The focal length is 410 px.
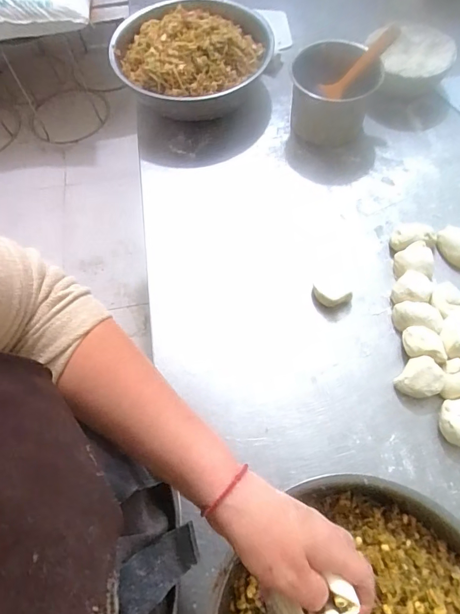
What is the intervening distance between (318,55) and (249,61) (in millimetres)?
118

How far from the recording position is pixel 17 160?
1715mm

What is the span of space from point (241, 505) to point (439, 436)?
30.2 cm

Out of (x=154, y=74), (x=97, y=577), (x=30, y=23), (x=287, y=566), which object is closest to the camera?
(x=97, y=577)

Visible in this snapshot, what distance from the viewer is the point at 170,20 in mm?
679

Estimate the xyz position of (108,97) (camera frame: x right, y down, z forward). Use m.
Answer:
(-0.567, -0.973, 1.905)

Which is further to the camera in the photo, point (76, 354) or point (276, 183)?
point (276, 183)

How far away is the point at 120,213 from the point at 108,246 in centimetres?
14.3

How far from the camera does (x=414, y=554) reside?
0.38 metres

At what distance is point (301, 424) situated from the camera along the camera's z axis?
18.86 inches

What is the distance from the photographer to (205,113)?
0.66 metres

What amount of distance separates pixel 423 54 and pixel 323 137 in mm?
212

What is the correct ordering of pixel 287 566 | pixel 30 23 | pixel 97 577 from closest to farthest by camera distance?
1. pixel 97 577
2. pixel 287 566
3. pixel 30 23

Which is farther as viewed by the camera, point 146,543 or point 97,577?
point 146,543

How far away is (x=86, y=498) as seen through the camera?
19.5 cm

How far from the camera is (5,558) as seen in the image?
0.15 metres

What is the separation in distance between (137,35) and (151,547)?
77.0cm

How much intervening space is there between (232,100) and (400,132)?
0.904ft

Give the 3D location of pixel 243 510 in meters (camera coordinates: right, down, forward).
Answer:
(0.009, 0.132, 0.266)

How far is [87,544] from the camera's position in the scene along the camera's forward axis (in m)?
0.18

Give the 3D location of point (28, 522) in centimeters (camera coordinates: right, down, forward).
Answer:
(-8.0, 8.6, 16.3)

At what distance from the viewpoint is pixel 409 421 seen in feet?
1.55
